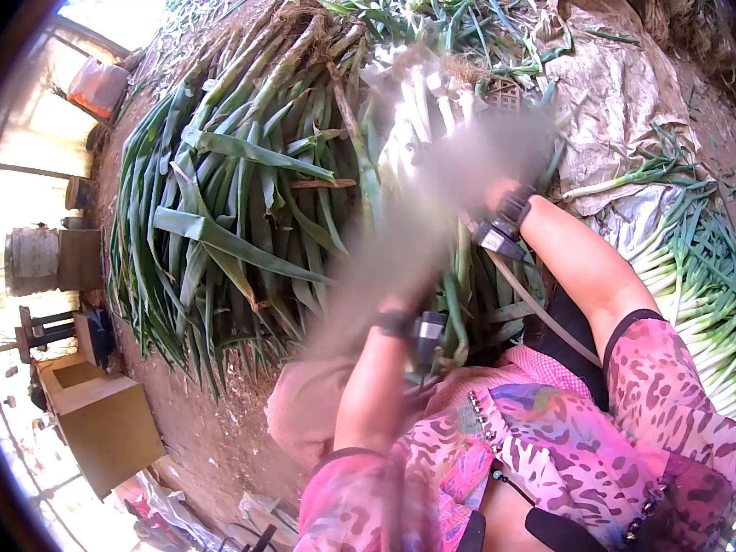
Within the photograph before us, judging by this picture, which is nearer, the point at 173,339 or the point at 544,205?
the point at 544,205

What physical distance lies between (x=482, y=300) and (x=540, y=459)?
1.365 ft

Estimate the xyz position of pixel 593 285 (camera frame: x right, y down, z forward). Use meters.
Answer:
(0.236, 0.010, 0.228)

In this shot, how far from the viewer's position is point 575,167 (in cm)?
68.5

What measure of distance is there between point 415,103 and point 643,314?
0.569m

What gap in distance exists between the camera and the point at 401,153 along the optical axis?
0.517m

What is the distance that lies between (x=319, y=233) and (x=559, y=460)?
513mm

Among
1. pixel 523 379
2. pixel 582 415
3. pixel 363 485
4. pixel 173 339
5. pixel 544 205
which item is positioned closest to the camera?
pixel 582 415

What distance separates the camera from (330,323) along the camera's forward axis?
0.616m

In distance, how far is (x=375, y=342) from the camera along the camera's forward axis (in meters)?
0.364

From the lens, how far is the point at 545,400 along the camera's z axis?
0.229 m

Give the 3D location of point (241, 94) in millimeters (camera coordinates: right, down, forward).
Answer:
(-279, -378, 465)

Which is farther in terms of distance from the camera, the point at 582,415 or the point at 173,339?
the point at 173,339

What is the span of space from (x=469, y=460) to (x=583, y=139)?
3.310 ft

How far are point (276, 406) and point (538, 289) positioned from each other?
0.529m

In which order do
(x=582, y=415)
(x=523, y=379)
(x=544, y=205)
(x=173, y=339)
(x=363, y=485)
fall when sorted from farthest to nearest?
(x=173, y=339) → (x=523, y=379) → (x=544, y=205) → (x=363, y=485) → (x=582, y=415)

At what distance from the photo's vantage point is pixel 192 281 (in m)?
0.447

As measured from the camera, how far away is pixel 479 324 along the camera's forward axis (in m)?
0.571

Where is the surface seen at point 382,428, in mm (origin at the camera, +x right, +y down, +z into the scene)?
(14, 193, 322)

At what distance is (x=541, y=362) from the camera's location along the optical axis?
39.3 cm

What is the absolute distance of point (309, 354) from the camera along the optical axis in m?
0.660

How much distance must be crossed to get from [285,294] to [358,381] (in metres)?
0.298
